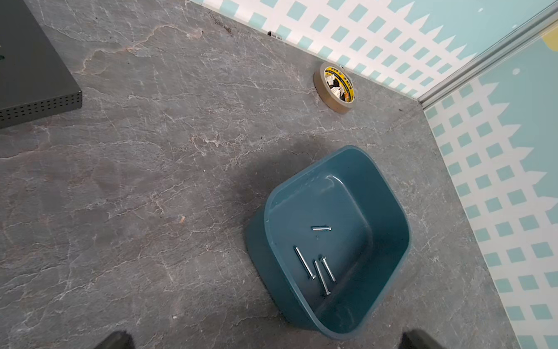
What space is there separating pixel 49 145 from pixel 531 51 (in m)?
0.969

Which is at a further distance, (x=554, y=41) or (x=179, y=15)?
(x=554, y=41)

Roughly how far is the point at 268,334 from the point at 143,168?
0.211 meters

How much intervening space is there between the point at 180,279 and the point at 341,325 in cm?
17.3

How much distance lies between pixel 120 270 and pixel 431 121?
90.9 cm

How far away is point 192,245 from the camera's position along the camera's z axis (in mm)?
280

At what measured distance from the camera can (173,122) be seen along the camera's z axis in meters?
0.328

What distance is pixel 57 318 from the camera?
0.196 metres

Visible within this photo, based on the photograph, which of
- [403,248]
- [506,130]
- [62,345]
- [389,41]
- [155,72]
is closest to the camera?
[62,345]

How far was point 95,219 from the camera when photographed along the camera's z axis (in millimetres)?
238

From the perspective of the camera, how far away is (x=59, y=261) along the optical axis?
211 mm

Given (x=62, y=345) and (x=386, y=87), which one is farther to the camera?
(x=386, y=87)

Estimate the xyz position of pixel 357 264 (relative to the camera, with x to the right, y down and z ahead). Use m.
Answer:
(0.114, 0.124, 0.410)

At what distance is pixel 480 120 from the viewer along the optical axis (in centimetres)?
78.2

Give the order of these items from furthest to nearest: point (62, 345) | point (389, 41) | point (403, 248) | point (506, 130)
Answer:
point (506, 130) → point (389, 41) → point (403, 248) → point (62, 345)

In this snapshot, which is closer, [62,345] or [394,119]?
[62,345]

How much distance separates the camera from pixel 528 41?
28.39 inches

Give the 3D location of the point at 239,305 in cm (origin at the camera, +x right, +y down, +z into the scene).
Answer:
(-4.2, 12.9, 28.3)

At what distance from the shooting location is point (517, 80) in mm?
731

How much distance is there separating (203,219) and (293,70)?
0.332m

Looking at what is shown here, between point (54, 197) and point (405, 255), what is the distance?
15.90 inches

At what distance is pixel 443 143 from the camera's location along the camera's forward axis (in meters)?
0.849

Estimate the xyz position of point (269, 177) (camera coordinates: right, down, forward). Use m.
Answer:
(-0.015, 0.005, 0.381)
